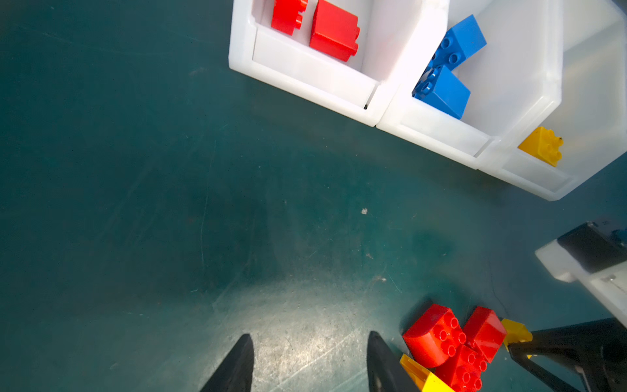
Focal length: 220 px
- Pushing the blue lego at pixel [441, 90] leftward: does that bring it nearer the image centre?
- Yes.
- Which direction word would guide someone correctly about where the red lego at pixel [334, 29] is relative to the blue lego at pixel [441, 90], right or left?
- Left.
